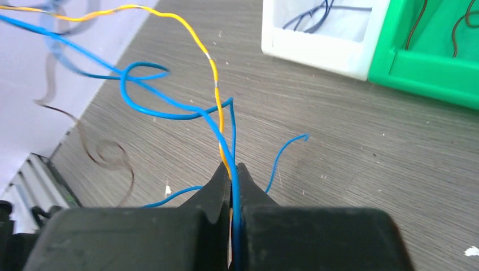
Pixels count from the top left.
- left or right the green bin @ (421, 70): Right.
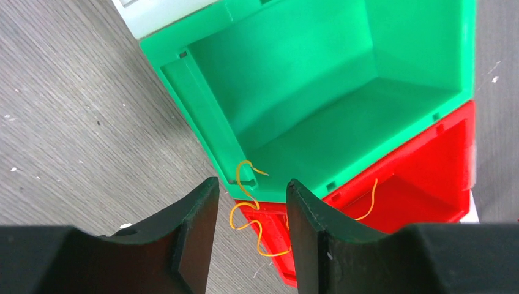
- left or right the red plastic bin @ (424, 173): Right.
